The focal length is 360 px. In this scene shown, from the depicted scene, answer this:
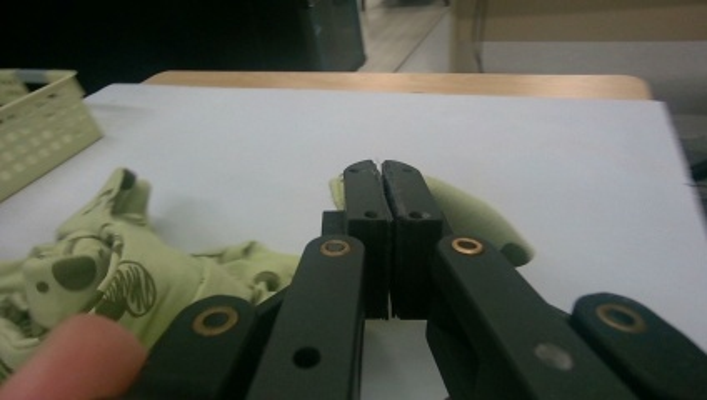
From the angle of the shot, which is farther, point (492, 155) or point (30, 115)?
point (30, 115)

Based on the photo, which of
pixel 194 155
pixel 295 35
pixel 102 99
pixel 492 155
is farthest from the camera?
pixel 295 35

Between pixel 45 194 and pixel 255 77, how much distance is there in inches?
13.34

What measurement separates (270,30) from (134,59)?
587mm

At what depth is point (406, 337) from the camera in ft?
0.671

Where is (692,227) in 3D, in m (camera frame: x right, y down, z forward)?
(0.214, 0.017, 0.227)

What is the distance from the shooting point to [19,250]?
326 mm

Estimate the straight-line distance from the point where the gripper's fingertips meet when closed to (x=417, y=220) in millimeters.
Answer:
31

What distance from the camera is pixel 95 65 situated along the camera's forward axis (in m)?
0.960

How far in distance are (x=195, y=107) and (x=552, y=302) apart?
489mm

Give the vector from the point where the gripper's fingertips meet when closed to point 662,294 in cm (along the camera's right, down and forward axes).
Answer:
(16.1, 4.5, 8.5)

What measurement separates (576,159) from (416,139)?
5.41 inches

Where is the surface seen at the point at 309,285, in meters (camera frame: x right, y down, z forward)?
(-0.008, 0.015, 0.064)

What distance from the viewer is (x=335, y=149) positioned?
367 mm

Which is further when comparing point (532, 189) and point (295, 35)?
point (295, 35)

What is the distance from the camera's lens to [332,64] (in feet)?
5.979

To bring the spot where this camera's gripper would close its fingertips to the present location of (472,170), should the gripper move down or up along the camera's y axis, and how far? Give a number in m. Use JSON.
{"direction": "up", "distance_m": 0.031}

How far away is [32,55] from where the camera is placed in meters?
0.846

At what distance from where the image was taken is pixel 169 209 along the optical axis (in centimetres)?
33.6

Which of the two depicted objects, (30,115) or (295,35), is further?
(295,35)

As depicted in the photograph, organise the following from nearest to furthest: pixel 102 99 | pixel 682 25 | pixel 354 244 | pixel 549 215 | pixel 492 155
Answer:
pixel 354 244, pixel 549 215, pixel 492 155, pixel 102 99, pixel 682 25

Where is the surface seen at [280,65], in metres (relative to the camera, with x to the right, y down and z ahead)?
(-0.313, -0.583, 1.572)

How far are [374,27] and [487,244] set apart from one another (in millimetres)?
3136

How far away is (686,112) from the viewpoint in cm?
142.5

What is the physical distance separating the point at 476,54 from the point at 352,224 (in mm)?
1622

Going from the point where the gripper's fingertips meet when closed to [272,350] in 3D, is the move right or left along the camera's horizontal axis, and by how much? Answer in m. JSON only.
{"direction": "left", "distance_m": 0.020}

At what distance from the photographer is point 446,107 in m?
0.393
